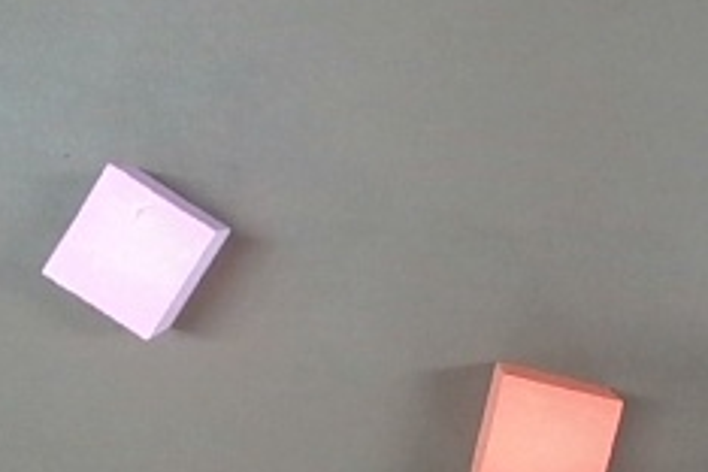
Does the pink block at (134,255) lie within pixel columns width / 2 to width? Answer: No.
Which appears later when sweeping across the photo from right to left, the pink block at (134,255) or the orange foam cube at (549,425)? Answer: The pink block.
